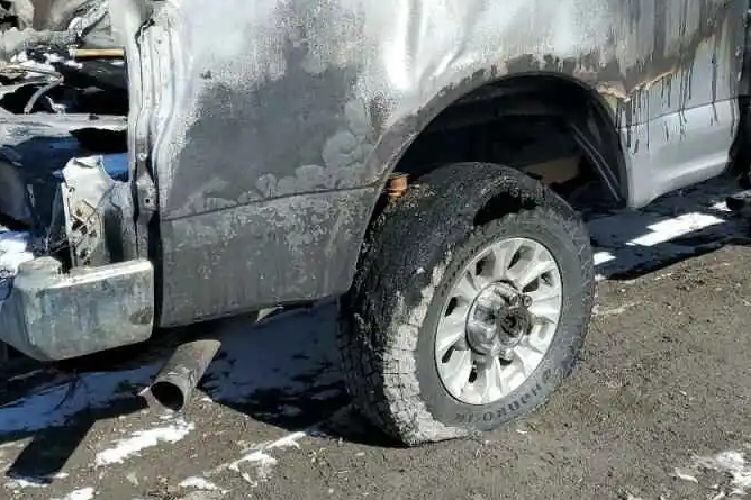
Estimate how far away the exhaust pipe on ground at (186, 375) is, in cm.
288.1
